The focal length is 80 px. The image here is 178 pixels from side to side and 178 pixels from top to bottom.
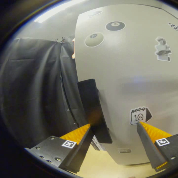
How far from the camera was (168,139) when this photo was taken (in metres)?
0.039

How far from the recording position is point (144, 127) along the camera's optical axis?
0.306ft

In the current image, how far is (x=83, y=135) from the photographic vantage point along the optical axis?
0.339 feet

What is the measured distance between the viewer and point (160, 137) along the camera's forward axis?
5.7cm

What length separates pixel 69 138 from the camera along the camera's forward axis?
96mm

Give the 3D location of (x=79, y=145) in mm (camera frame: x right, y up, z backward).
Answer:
(-21, -80, -80)

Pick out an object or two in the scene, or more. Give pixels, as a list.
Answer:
- light wooden tabletop [104, 165]
- flat black rectangular handle [93, 108]
- calendar sticker [140, 115]

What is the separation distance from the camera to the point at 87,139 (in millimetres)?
103

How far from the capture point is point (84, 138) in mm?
96

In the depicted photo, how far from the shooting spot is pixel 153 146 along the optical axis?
1.78 inches

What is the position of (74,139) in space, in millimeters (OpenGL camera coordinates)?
(-28, -79, -95)
